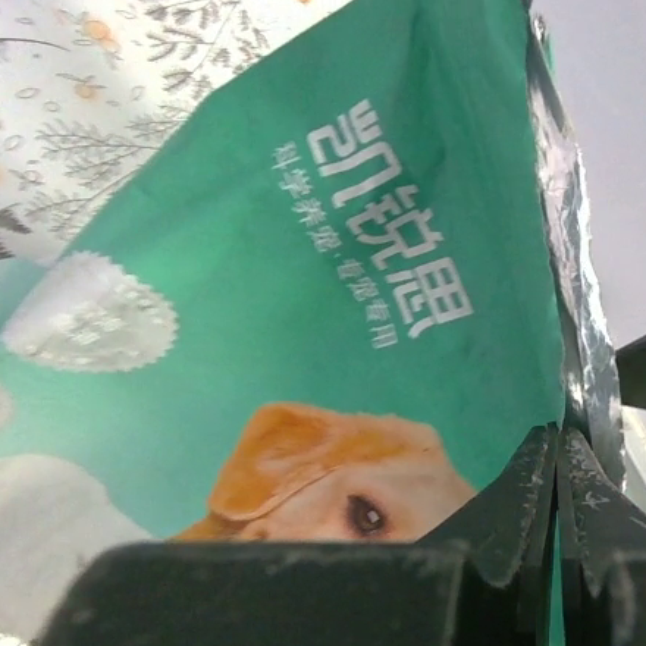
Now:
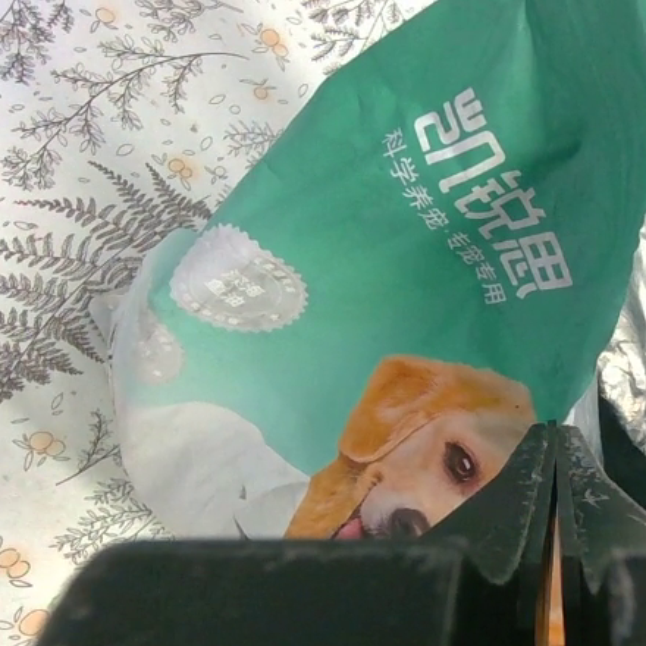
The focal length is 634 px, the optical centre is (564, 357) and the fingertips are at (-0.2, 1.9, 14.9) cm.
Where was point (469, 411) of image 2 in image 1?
[373, 462]
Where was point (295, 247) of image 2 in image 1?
[166, 271]
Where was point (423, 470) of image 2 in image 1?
[321, 525]
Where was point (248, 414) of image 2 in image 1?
[92, 468]
